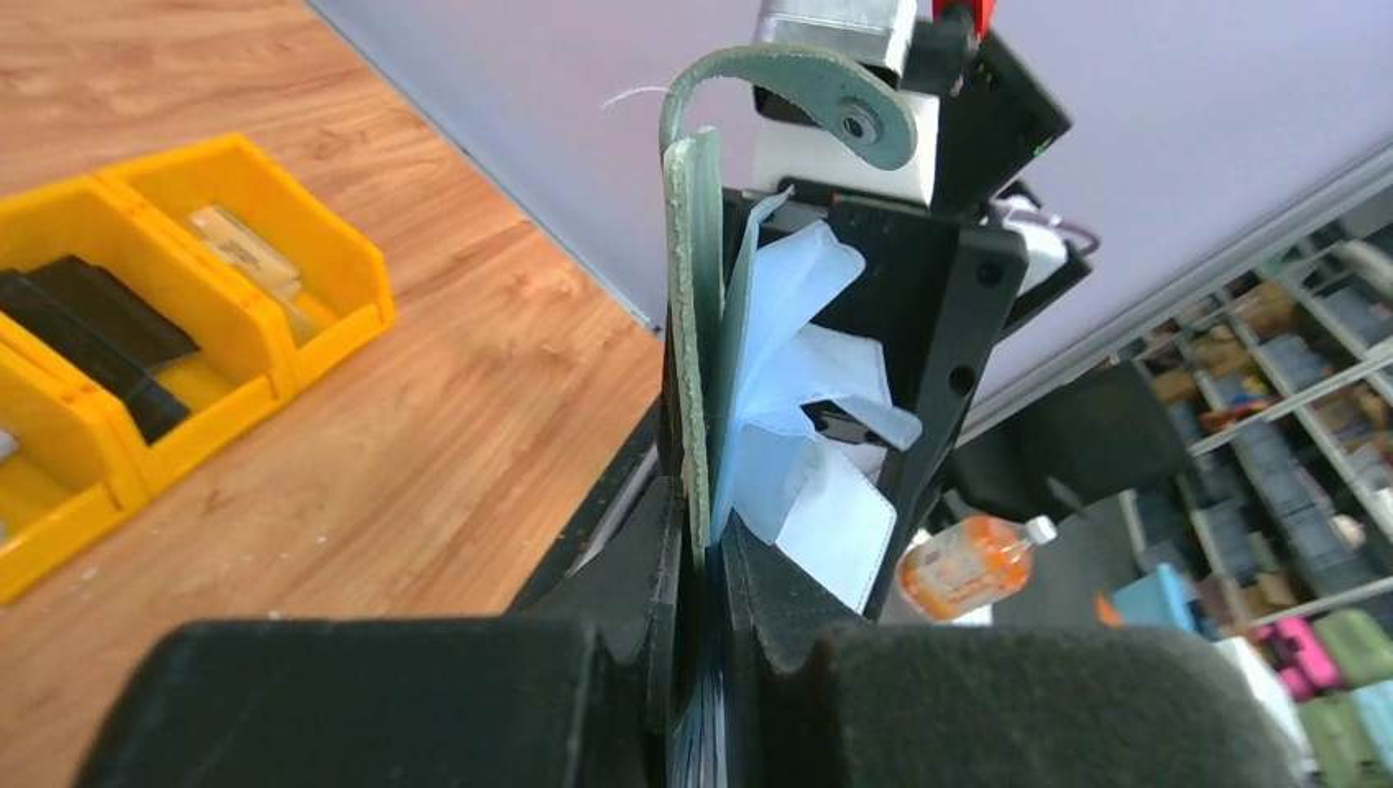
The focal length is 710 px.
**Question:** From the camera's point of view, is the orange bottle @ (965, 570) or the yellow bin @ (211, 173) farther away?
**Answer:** The orange bottle

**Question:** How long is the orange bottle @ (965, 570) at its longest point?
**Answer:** 21.1 cm

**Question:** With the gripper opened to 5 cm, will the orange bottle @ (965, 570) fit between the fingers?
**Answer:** No

